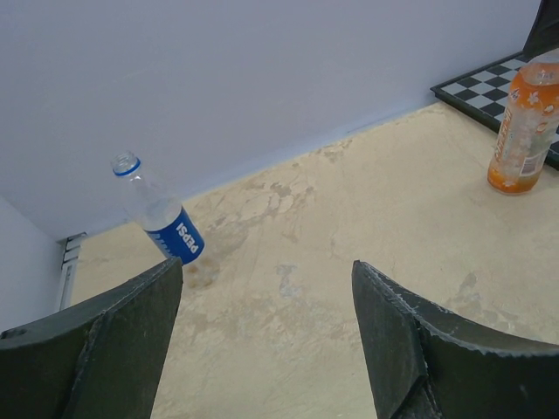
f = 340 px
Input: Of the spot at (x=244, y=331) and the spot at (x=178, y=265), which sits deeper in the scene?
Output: spot at (x=244, y=331)
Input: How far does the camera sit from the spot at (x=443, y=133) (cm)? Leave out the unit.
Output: 63.0
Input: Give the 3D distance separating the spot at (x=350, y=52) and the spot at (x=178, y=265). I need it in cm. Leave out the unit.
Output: 59.3
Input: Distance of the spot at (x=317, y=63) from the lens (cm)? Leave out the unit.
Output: 61.3
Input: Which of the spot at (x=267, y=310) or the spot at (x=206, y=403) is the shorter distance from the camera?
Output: spot at (x=206, y=403)
